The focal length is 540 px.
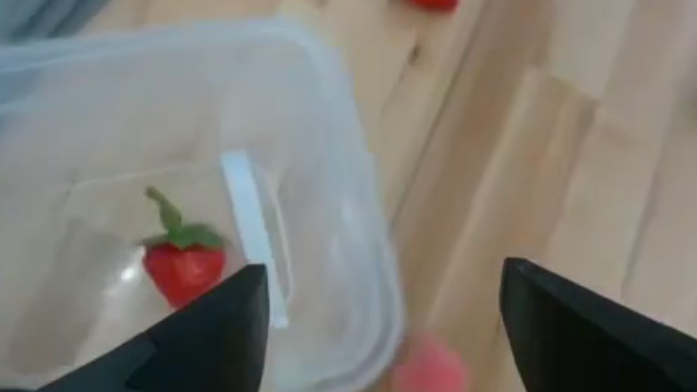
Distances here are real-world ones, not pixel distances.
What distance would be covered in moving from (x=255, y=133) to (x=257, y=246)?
0.054 meters

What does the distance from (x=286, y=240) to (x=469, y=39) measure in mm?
147

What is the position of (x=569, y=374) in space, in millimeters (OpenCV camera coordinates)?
(33, 27, 81)

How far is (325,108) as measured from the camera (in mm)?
182

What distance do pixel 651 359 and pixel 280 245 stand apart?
194mm

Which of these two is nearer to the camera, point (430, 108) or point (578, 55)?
point (430, 108)

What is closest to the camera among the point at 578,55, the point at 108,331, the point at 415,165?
the point at 108,331

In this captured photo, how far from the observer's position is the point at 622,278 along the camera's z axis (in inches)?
10.95

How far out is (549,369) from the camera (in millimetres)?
87

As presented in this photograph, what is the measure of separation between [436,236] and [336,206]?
0.277 feet

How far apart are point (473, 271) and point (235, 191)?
0.120 m

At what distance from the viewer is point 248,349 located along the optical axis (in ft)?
0.289

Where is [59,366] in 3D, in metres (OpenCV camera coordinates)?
(-0.120, 0.071, 0.219)

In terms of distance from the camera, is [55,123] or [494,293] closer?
[55,123]

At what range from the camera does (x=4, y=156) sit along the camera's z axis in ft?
0.755

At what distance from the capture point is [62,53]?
161mm

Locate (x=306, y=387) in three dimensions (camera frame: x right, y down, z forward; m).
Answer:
(-0.012, 0.055, 0.155)

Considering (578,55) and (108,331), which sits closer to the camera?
(108,331)

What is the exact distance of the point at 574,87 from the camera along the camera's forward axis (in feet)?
0.974

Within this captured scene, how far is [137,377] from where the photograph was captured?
61 mm

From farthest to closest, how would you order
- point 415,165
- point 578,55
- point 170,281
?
point 578,55 > point 415,165 > point 170,281

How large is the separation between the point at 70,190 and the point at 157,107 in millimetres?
54

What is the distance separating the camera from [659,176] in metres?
0.295
